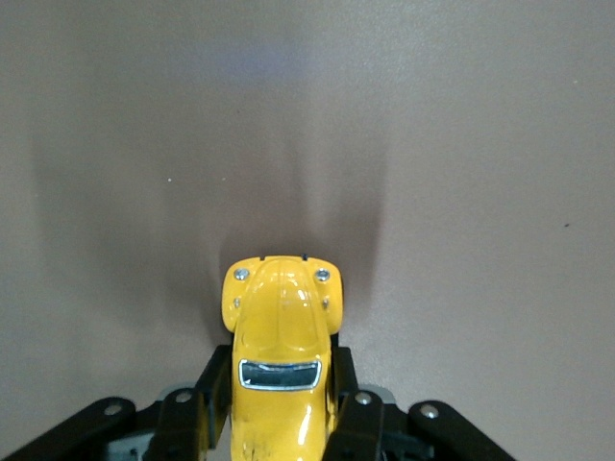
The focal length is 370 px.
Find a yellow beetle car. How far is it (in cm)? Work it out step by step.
Location: (282, 302)
Endpoints: (233, 358), (331, 358)
Span in the image = 331 − 233 = 98 px
Physical span ≈ 3.5 cm
Depth = focal length × physical span ÷ span in the image = 370 × 3.5 ÷ 98 = 13.2 cm
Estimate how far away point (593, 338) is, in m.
0.17
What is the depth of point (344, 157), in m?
0.15
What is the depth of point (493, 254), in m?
0.16
